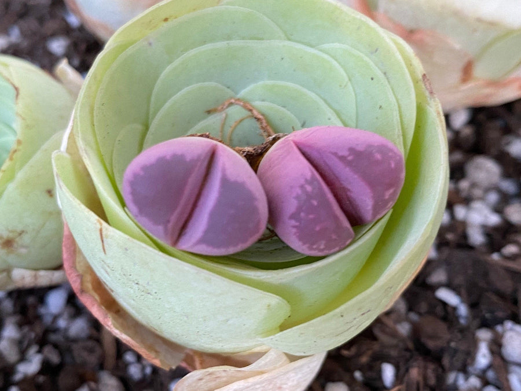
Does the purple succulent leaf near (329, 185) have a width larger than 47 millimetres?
No.

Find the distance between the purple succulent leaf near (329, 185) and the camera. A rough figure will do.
109 millimetres.

